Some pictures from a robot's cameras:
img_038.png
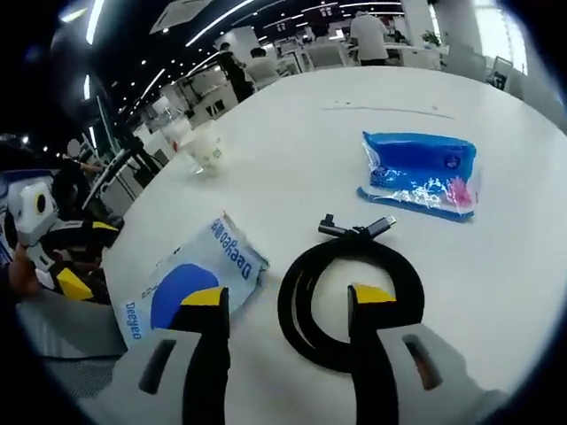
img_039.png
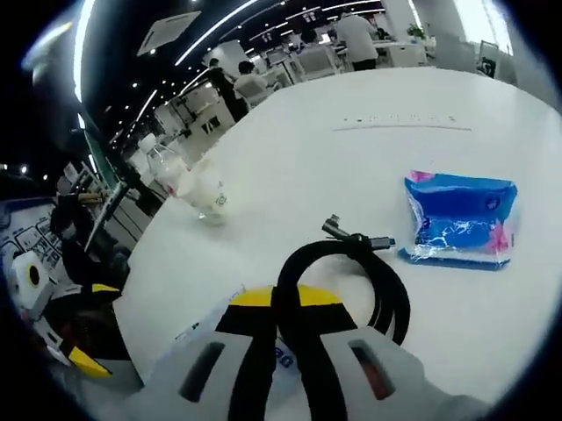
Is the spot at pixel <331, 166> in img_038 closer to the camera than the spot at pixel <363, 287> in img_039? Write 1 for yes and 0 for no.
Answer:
0
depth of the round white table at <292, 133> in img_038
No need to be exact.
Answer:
32 cm.
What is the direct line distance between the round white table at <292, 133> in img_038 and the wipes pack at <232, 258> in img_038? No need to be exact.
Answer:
25 cm.
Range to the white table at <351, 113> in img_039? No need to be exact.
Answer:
35 cm.
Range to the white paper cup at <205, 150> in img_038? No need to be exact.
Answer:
27 cm.
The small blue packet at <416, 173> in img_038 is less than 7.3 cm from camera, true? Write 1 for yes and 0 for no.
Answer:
0
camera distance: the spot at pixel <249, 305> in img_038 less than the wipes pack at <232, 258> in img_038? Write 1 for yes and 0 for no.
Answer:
1
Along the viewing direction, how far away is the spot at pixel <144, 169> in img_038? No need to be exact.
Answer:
137 cm.
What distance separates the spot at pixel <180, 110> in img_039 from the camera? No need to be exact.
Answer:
422 cm.
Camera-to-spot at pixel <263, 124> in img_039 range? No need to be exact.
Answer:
53 cm.
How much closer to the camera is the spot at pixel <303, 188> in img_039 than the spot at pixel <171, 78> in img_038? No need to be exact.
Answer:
332 cm.
